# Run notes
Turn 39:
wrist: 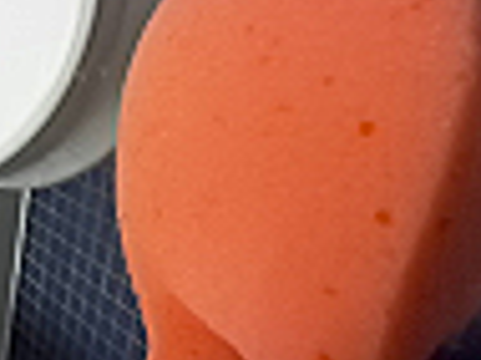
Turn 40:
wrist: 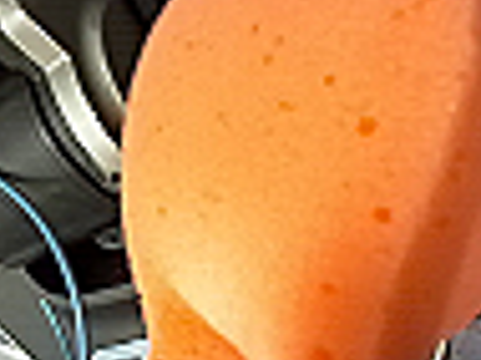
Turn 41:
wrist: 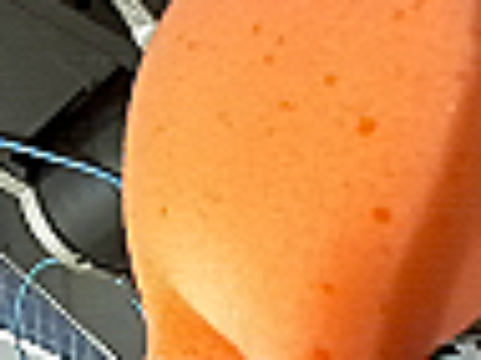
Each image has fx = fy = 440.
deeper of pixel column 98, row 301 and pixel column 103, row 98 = pixel column 98, row 301
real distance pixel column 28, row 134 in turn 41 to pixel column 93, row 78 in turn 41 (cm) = 6
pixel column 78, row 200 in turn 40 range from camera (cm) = 23
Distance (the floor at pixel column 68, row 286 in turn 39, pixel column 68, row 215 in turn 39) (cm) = 17
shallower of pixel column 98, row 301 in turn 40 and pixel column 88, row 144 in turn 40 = pixel column 88, row 144 in turn 40
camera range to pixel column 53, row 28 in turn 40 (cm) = 20
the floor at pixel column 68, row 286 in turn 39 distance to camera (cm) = 101
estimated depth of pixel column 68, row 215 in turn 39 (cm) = 99
